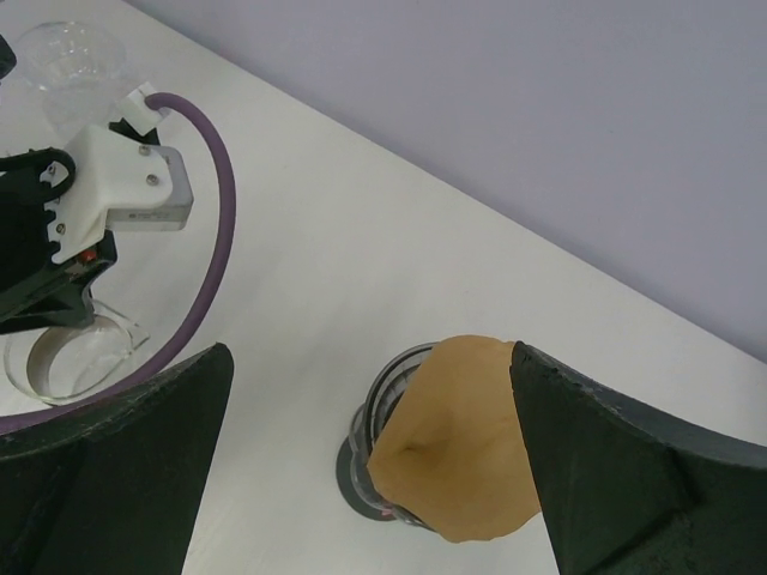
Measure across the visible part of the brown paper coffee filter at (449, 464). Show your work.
True span ≈ 9.0 cm
Edges: (432, 352), (462, 541)
Span in pixels = √((462 − 432)² + (541 − 352)²) = 191 px
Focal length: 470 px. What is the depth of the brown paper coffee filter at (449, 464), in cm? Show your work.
Depth = focal length × true span / span in pixels = 470 × 9.0 / 191 = 22.1 cm
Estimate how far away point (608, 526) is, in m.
0.088
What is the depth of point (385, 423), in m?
0.253
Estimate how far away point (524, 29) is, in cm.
43.4
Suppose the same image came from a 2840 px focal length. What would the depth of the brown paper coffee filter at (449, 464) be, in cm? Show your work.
Depth = focal length × true span / span in pixels = 2840 × 9.0 / 191 = 133.8 cm
